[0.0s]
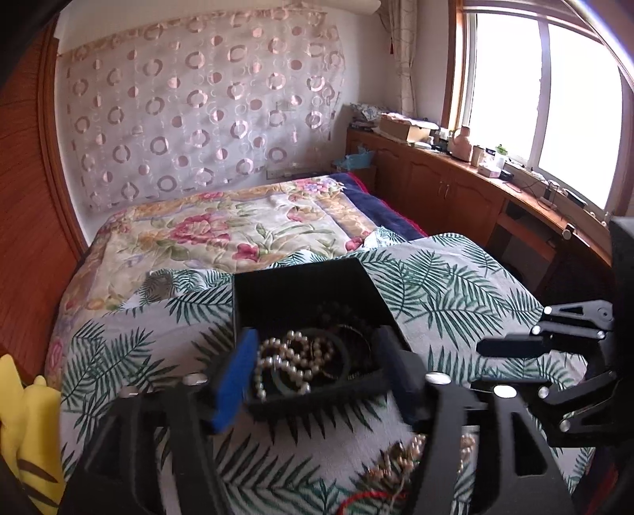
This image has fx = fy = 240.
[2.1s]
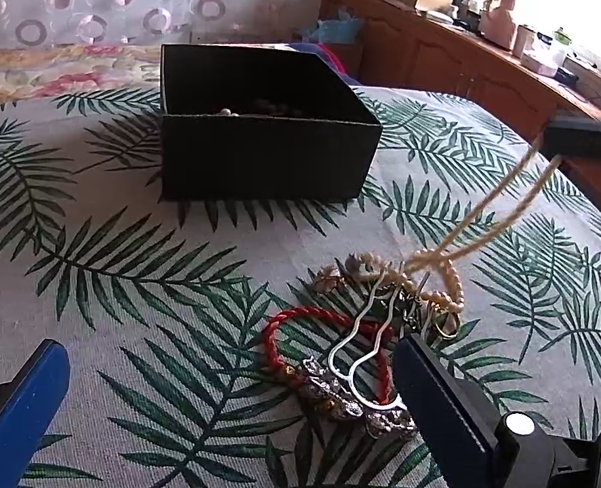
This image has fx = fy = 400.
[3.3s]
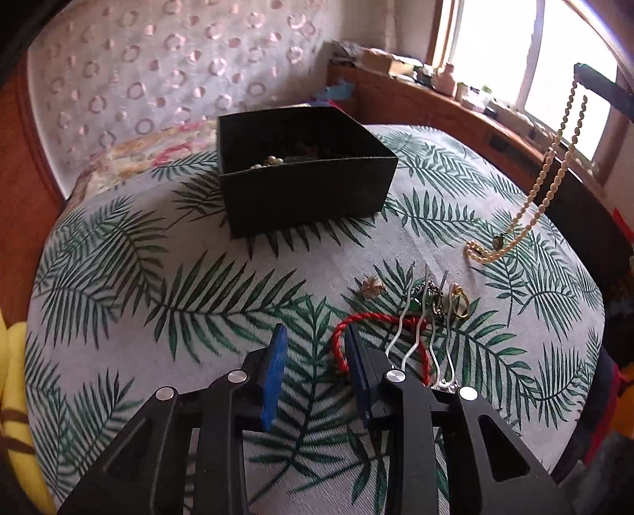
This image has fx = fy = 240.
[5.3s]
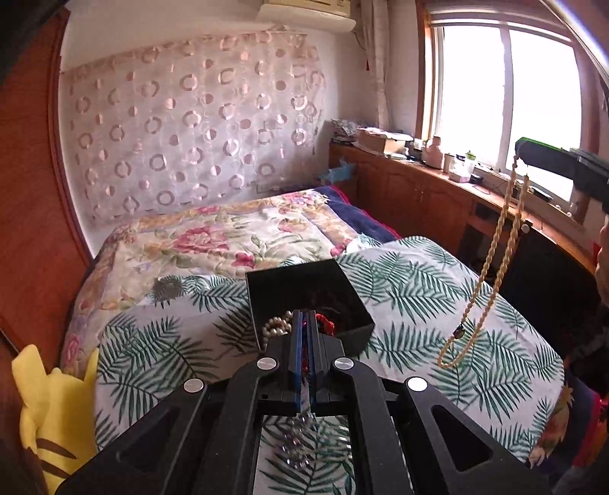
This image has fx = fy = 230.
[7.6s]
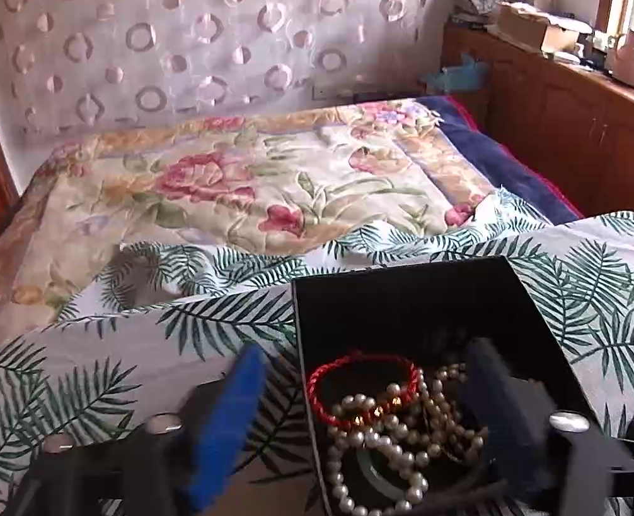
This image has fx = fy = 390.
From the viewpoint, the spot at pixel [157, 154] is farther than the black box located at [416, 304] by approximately 85.3cm.
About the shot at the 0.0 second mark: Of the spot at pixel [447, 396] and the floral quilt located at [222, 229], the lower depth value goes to the spot at pixel [447, 396].
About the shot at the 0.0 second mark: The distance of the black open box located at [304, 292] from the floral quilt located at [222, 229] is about 79.3cm.
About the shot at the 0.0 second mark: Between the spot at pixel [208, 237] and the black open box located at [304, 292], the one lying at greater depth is the spot at pixel [208, 237].
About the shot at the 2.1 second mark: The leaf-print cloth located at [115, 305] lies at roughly 16.9cm from the camera.
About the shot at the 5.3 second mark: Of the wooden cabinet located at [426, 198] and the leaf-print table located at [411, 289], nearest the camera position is the leaf-print table.
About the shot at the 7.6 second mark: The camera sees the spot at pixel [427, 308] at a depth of 22.2cm.
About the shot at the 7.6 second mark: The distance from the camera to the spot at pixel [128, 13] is 137.7cm.
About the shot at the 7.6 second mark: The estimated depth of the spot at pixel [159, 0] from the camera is 138.8cm.
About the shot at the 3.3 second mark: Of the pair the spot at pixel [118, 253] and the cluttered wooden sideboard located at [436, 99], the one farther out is the cluttered wooden sideboard located at [436, 99].
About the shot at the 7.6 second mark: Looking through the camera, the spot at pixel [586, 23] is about 129.7cm away.
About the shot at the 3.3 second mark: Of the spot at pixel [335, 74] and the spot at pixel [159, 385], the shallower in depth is the spot at pixel [159, 385].
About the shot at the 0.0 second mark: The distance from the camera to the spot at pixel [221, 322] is 24.9cm.
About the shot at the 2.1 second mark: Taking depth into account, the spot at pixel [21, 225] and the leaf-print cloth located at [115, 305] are 8.2cm apart.
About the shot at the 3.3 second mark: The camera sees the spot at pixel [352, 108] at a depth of 158.3cm.
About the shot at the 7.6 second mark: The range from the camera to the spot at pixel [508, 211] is 80.6cm.
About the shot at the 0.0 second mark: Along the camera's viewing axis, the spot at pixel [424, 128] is 141.1cm out.
